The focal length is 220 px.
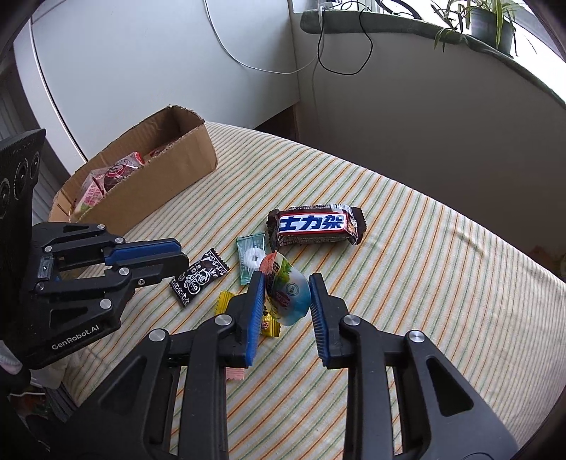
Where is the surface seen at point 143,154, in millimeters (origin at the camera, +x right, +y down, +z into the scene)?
(-240, -119, 302)

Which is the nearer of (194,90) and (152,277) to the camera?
(152,277)

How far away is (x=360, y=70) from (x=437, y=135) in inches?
10.09

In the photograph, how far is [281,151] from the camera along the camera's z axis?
10.03 inches

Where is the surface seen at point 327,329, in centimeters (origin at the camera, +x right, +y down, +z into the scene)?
(1.7, 4.1, 7.6)

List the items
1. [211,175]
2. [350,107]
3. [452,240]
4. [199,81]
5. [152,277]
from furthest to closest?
1. [350,107]
2. [199,81]
3. [211,175]
4. [452,240]
5. [152,277]

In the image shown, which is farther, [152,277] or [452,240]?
[452,240]

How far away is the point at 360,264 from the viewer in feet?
0.523

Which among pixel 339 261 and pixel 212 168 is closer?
pixel 339 261

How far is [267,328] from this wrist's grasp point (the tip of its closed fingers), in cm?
3.7

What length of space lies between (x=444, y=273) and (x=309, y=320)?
4.59 inches

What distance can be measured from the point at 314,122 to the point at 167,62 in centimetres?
49.6

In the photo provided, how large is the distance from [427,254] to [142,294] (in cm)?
25.1

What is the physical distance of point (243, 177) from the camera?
0.235 meters

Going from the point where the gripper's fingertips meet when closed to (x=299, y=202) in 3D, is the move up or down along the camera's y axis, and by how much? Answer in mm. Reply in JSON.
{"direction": "up", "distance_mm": 57}

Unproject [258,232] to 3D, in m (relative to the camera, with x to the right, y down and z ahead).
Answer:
(-0.022, 0.008, 0.190)

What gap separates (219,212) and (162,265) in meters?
0.095

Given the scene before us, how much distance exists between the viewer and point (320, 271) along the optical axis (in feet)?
0.529

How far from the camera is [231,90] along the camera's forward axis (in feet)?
1.445

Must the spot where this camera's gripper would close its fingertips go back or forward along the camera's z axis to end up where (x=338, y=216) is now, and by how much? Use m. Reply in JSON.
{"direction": "forward", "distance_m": 0.038}

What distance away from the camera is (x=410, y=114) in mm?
430

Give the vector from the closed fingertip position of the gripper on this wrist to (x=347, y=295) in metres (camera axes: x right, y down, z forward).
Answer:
(0.045, 0.015, 0.017)

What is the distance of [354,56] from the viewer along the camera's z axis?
1.361 feet

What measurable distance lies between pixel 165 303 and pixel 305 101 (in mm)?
676

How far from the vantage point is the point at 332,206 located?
17.5 cm

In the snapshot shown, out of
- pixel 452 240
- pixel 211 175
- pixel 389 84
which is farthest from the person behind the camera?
pixel 389 84

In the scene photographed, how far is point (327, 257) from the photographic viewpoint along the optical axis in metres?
0.167
